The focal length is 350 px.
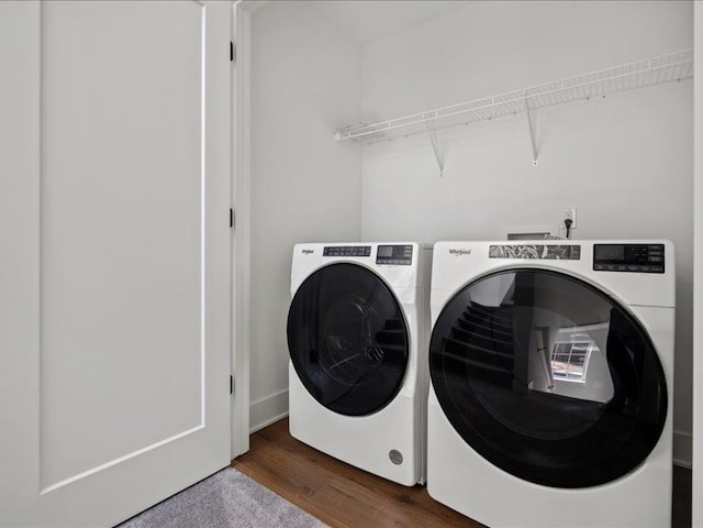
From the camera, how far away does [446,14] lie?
2139 mm

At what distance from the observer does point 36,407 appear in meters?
1.01

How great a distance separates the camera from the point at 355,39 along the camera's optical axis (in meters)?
2.41

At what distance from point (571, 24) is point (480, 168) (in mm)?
784

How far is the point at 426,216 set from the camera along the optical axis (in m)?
2.21

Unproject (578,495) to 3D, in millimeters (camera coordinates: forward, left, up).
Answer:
(1003, -645, -658)

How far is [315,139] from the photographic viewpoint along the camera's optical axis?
7.02ft

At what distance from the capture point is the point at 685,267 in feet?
4.86

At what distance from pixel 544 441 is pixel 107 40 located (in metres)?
1.86

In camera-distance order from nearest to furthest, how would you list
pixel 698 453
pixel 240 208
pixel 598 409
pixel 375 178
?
pixel 698 453 → pixel 598 409 → pixel 240 208 → pixel 375 178

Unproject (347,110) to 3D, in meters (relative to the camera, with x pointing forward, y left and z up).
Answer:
(2.38, 0.03, 1.03)

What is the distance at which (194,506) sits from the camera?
1.27 m

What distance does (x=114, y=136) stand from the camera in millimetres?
1178

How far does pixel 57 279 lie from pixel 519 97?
6.97ft

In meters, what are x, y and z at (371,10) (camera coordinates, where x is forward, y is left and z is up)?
(2.11, -0.12, 1.52)

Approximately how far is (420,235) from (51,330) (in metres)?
1.82

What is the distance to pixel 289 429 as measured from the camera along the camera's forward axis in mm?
1801

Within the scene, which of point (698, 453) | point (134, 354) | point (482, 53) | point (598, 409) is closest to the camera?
point (698, 453)

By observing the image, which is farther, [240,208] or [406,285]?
[240,208]

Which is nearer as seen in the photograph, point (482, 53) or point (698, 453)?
point (698, 453)

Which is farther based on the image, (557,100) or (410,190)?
(410,190)

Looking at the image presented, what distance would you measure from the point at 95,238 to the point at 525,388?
1.44m

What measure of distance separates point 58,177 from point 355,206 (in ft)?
5.44
